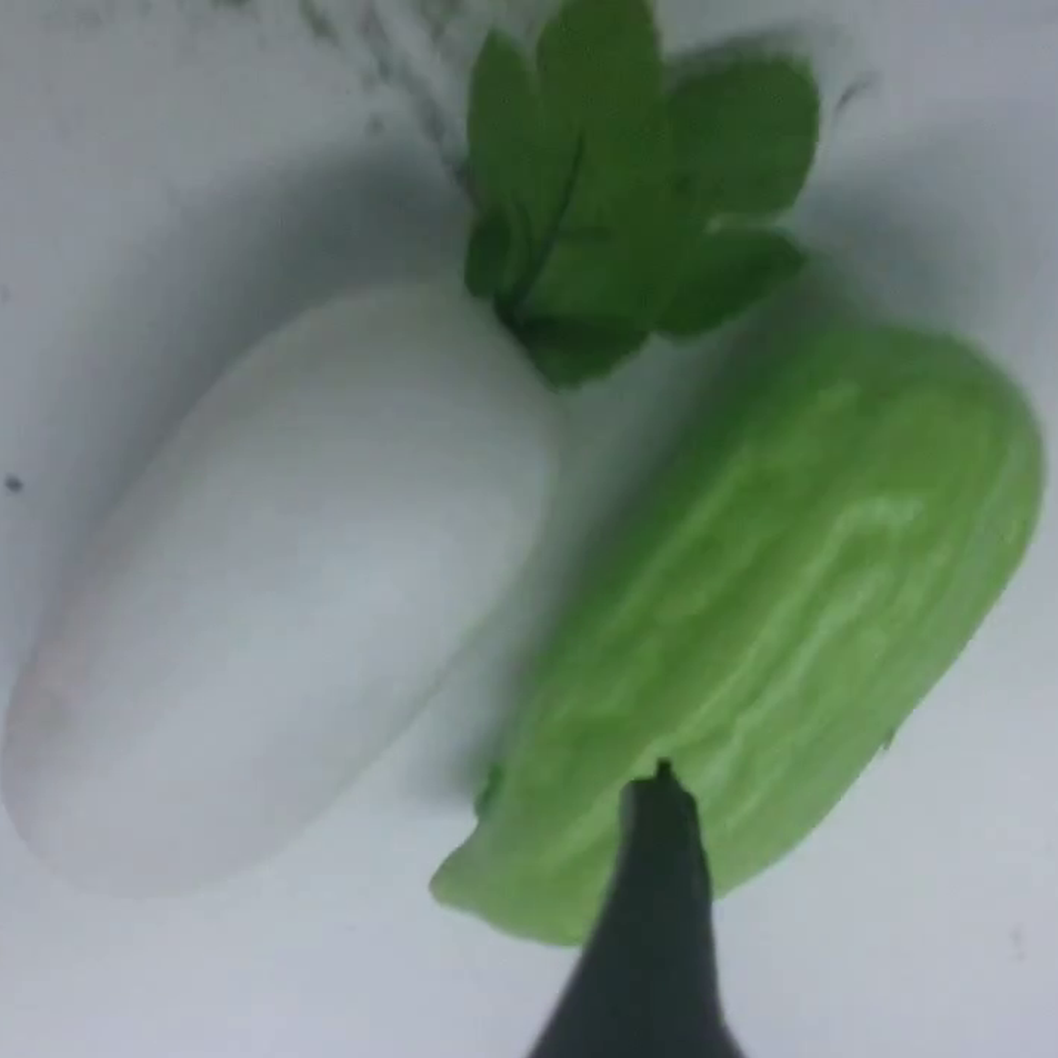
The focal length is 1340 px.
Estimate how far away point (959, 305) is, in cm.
21.5
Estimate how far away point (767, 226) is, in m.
0.214
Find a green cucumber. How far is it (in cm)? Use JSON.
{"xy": [776, 615], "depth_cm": 18.9}
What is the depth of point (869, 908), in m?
0.251
